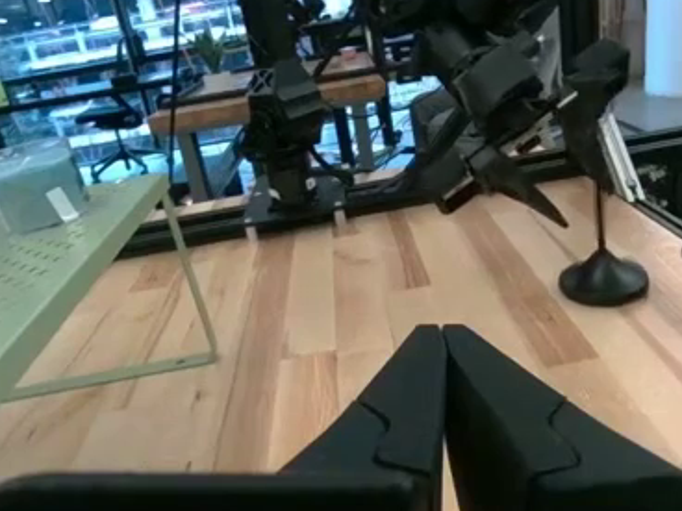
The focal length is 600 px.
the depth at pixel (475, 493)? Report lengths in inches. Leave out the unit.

3

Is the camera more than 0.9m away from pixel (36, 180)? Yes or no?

No

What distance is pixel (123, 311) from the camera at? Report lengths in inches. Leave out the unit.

25

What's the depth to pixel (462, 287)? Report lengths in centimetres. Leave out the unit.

54

